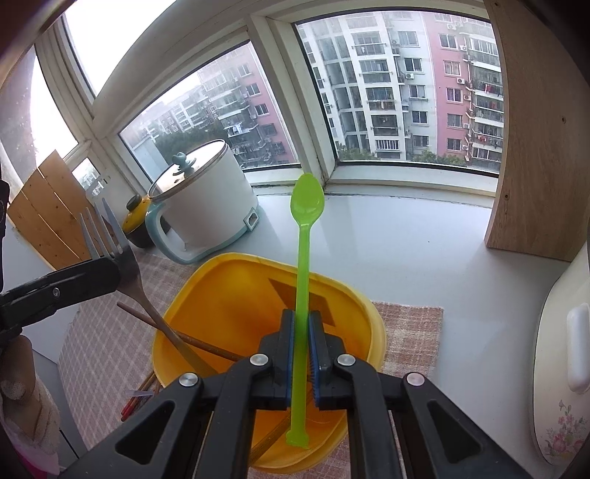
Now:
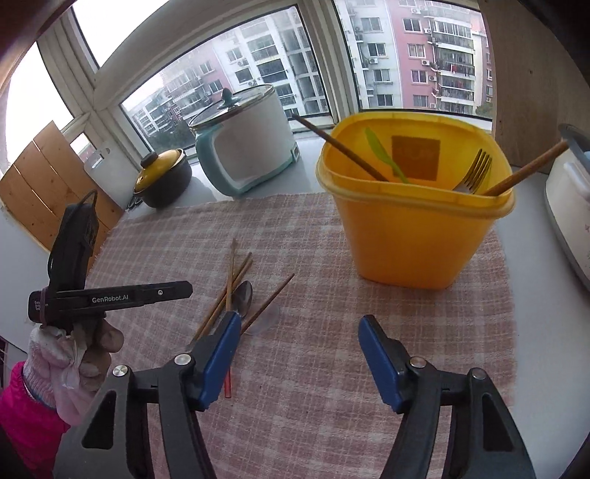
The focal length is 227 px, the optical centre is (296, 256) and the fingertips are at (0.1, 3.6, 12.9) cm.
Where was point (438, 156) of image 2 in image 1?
[328, 309]
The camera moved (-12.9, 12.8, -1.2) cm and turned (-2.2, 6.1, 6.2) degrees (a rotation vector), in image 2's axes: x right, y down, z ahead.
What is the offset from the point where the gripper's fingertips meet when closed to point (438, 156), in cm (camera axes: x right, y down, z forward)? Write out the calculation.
Match in image 1: (328, 309)
Lens distortion: too large to triangulate
Depth ≈ 17.5 cm
Right of the camera ≈ 13.9 cm
Down from the camera ≈ -9.8 cm
Offset = (right, down, depth) − fingertips = (13.9, -9.8, 17.5) − (0.1, 3.6, 12.9) = (13.8, -13.4, 4.6) cm
If I closed now, would that point be between the fingertips? no
